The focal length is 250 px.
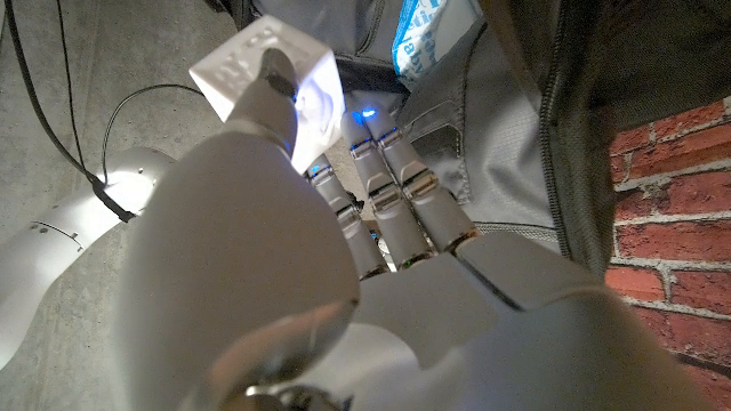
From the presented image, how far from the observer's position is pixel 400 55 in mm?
329

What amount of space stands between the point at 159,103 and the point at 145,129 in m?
0.102

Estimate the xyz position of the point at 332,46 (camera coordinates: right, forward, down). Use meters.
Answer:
(-0.037, 0.351, -0.211)

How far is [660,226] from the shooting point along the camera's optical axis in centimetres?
45.2

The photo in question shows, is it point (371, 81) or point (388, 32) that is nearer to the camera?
point (388, 32)

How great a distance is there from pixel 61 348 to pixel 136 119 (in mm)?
840

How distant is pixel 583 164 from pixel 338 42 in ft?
1.037

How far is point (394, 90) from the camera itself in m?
0.403

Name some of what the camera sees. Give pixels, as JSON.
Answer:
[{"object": "white package", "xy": [242, 70]}]

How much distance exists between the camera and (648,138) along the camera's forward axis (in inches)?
19.15

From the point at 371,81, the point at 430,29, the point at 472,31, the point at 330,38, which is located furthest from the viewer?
the point at 371,81

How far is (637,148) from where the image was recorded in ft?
1.639

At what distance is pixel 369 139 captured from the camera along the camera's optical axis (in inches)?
5.46

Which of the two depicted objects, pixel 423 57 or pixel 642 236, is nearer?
pixel 423 57

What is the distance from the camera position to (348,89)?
0.374m

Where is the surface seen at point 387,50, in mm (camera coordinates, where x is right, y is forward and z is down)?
(39, 351, -205)

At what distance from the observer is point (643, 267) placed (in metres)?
0.471

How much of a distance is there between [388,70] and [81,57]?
1.140 metres
